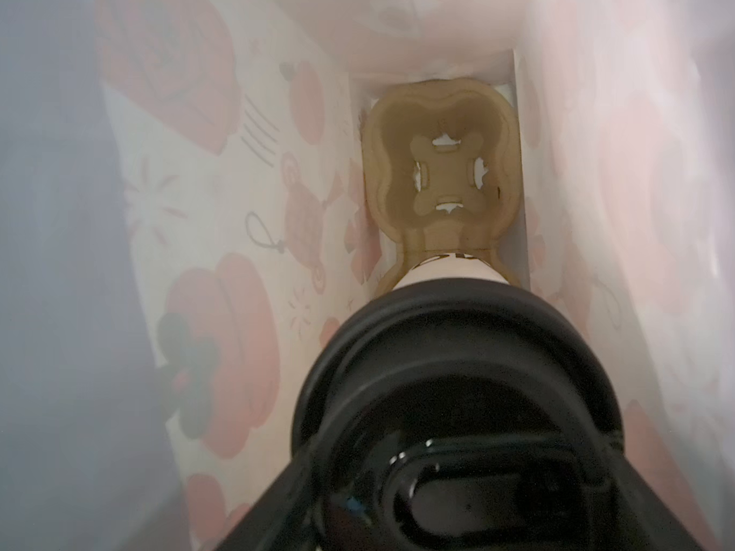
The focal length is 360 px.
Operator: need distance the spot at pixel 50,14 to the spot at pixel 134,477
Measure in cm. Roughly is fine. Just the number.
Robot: 9
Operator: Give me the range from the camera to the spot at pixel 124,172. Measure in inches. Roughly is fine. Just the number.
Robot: 4
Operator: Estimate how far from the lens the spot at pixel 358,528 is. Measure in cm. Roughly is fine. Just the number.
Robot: 9
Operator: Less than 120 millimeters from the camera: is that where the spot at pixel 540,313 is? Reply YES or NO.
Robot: YES
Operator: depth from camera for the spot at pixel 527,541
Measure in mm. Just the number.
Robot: 79
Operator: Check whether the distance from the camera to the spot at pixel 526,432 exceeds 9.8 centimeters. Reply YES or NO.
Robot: NO
